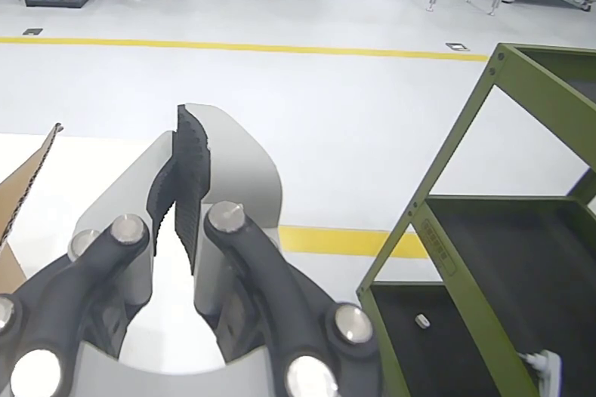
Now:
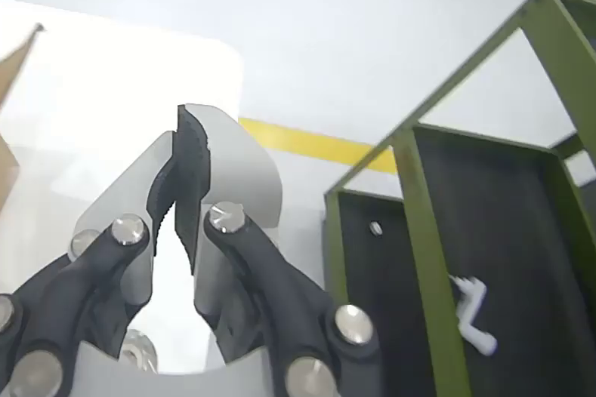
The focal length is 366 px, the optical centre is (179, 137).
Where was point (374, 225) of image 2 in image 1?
[419, 318]
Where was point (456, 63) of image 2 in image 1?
[443, 137]
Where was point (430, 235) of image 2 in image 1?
[483, 308]
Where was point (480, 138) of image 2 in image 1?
[495, 197]
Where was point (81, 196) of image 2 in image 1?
hidden
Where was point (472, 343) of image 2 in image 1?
out of view
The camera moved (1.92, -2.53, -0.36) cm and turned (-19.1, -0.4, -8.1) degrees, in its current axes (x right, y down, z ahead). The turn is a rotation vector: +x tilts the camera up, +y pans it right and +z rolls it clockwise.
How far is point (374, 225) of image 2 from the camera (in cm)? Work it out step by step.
In image 1: (419, 318)
Lens distortion: too large to triangulate
Estimated depth ≈ 97.1 cm
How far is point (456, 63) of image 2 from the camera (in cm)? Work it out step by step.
In image 1: (443, 137)
Lens distortion: too large to triangulate
Estimated depth ≈ 153.7 cm
